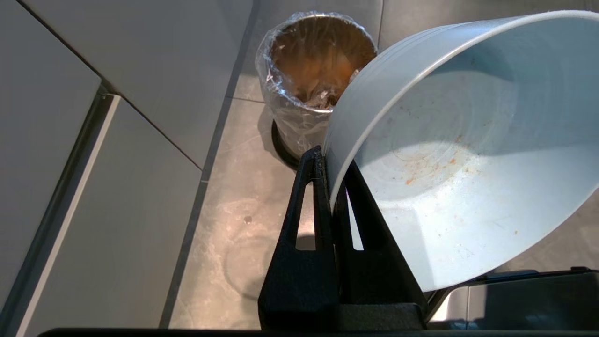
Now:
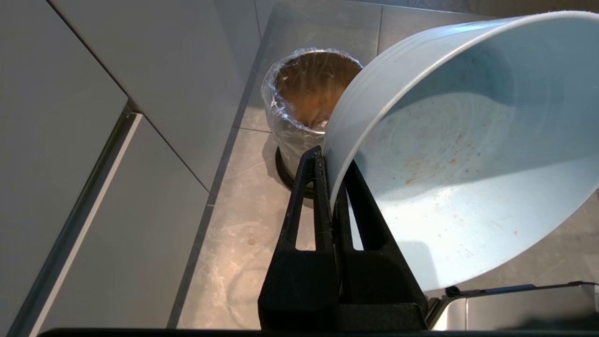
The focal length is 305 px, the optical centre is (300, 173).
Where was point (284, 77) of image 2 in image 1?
[281, 46]
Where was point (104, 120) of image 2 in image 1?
[74, 108]
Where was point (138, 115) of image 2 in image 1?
[116, 97]
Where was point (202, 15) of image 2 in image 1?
out of view
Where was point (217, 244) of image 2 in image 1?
[213, 221]
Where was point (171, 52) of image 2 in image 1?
[151, 19]
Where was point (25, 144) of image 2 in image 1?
out of view
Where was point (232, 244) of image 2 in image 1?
[228, 222]
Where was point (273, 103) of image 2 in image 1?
[269, 77]
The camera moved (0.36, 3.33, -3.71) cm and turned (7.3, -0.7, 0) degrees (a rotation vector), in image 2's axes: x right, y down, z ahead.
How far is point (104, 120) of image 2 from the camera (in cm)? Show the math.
In image 1: (74, 108)
Lens distortion: small
Without the rotation = (74, 108) rotated by (-7.3, 0.7, 0) degrees = (84, 148)
Disparity in y = 148 - 120 = 28 px
Pixels from centre = 148 - 173 = -25 px
Depth = (focal length * move down - pixels from centre * move ahead) / disparity = (305 * 3.33 - (-25) * (-3.71)) / 28 = (1015.65 - 92.75) / 28 = 922.9 / 28 = 33.0 cm
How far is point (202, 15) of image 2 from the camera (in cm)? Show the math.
In image 1: out of view, so can't triangulate
Depth ~ 51.7 cm
